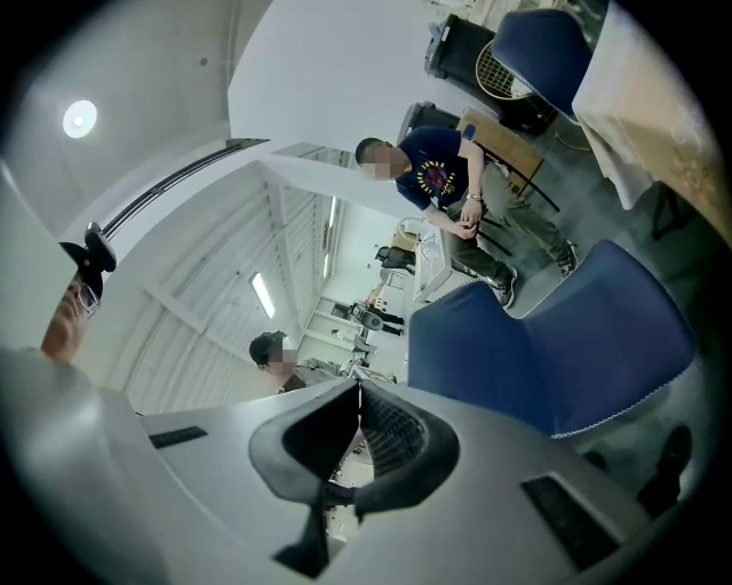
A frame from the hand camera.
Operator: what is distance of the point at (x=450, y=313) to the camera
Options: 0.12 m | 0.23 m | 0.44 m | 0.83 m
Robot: 0.44 m
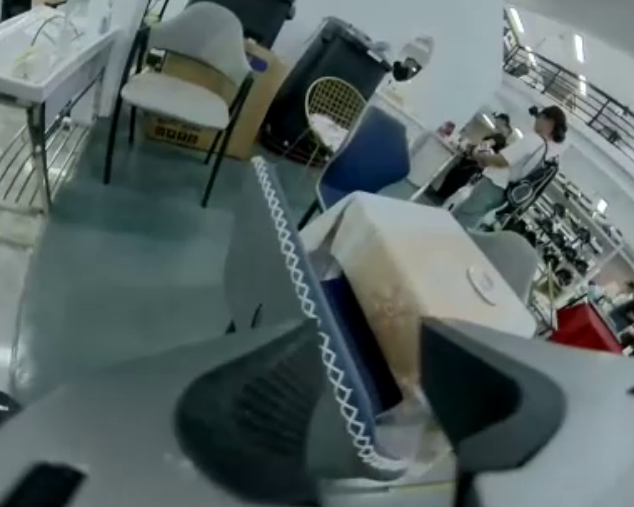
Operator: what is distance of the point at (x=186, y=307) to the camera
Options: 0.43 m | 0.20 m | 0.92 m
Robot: 0.92 m
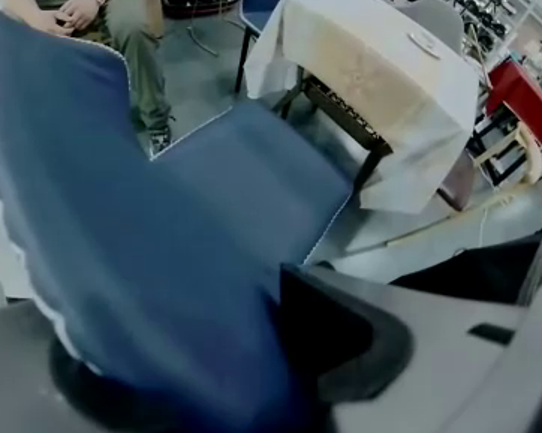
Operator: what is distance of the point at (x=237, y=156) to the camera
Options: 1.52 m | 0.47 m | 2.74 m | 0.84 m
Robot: 0.47 m
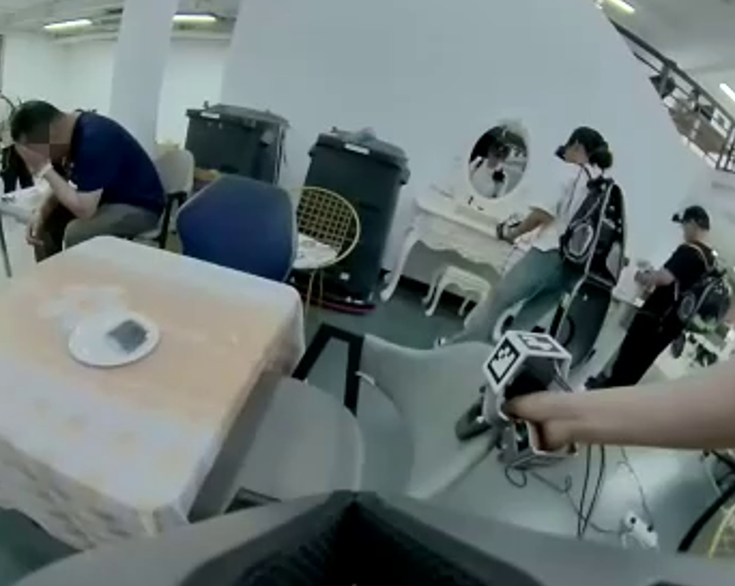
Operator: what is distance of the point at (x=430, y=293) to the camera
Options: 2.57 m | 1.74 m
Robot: 2.57 m
